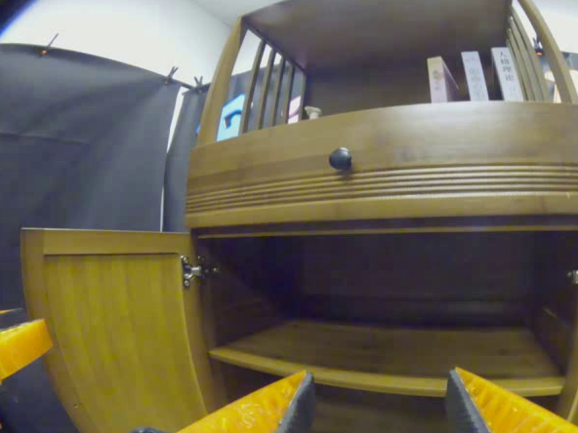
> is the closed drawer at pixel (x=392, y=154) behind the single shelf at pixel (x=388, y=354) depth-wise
No
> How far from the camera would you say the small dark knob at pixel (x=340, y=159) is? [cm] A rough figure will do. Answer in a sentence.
Measured from the camera, the small dark knob at pixel (x=340, y=159) is 35 cm away.
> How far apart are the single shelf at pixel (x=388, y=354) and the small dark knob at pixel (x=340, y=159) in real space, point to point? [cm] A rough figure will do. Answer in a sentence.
The 3D distance between the single shelf at pixel (x=388, y=354) and the small dark knob at pixel (x=340, y=159) comes to 34 cm.
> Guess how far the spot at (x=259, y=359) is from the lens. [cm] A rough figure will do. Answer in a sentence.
The depth of the spot at (x=259, y=359) is 44 cm.
